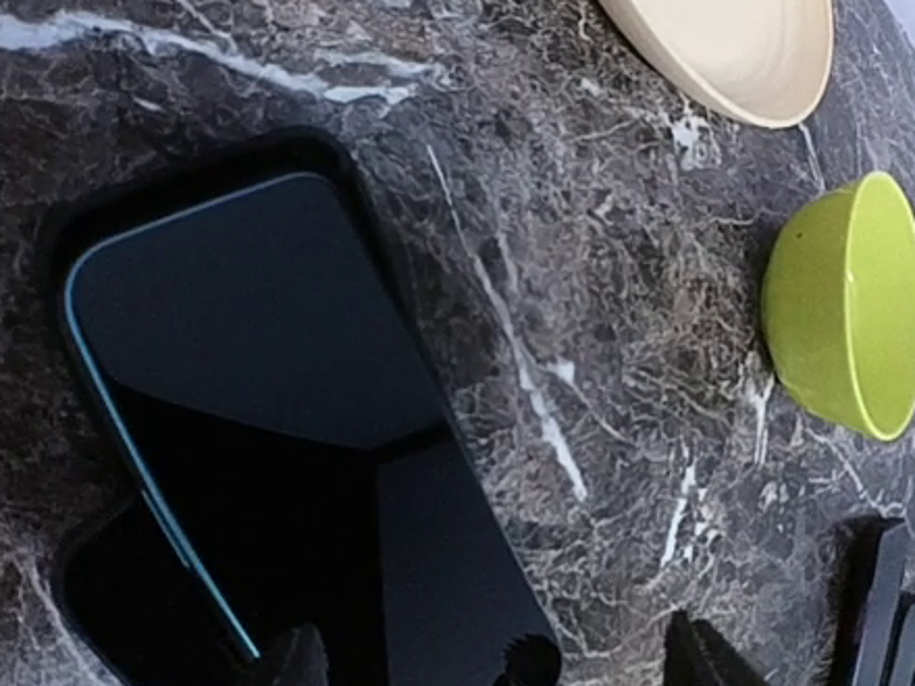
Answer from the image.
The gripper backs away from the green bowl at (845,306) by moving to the left.
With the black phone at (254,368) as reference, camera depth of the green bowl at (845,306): farther.
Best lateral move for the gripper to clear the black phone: right.
